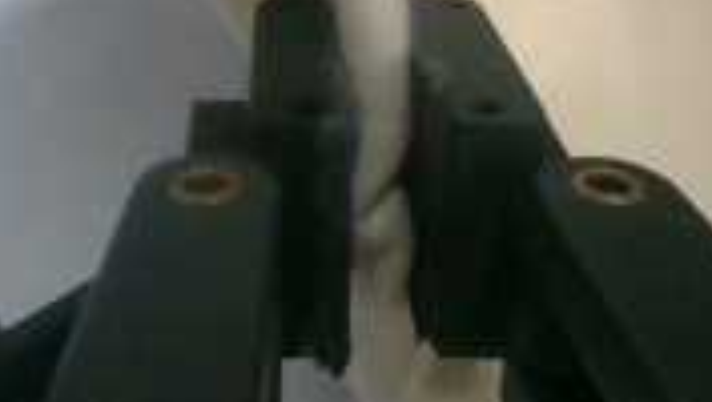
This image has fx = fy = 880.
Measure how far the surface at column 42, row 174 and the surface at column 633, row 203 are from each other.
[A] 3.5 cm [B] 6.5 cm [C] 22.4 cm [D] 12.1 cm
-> D
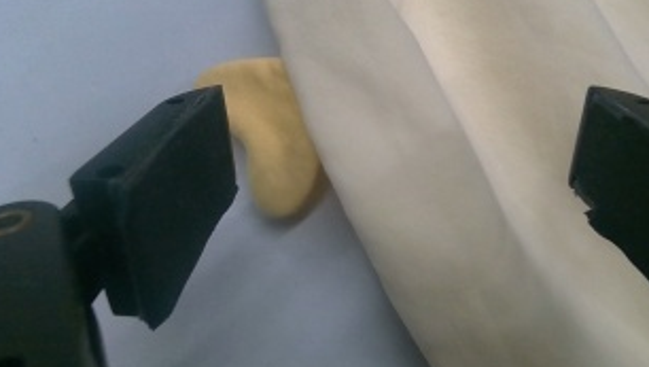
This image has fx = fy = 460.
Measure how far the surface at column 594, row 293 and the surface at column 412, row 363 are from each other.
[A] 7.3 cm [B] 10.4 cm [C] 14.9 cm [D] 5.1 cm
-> D
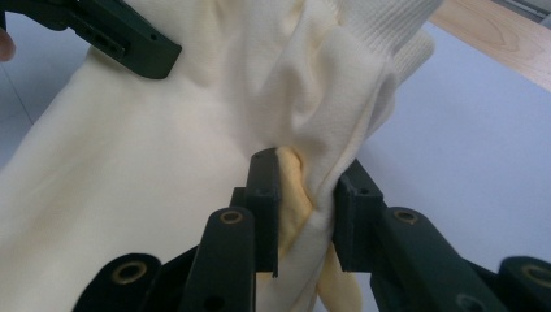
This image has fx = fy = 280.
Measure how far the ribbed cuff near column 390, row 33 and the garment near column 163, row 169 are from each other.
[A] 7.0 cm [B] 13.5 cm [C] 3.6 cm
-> B
